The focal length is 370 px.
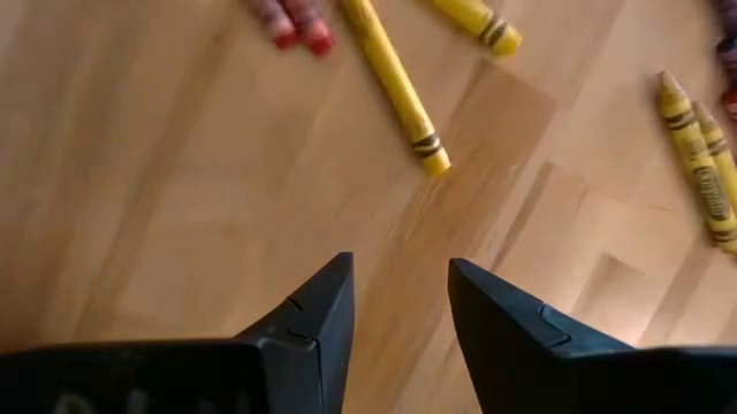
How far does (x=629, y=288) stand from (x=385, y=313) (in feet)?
0.38

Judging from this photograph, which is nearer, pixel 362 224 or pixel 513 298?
pixel 513 298

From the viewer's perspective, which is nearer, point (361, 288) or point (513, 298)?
point (513, 298)

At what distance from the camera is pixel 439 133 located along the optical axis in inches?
5.39

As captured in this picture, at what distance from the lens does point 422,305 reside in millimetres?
148

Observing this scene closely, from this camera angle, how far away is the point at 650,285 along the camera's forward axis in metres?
0.17

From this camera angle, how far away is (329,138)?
0.423 feet

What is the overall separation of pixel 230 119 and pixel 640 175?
0.17 metres

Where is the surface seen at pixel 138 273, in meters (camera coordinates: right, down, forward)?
(-0.079, 0.022, 0.124)

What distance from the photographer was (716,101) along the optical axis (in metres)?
0.16

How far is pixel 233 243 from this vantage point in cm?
12.9

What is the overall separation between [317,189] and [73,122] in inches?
3.00

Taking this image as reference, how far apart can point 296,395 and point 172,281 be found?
0.10 metres

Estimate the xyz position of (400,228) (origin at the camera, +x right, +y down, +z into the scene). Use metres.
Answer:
(0.009, 0.008, 0.140)

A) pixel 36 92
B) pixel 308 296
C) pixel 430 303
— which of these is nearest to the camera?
pixel 308 296

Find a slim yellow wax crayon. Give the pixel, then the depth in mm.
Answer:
(394, 83), 125 mm

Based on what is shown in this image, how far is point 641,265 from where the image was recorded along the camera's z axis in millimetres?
168

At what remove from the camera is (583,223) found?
0.16 meters
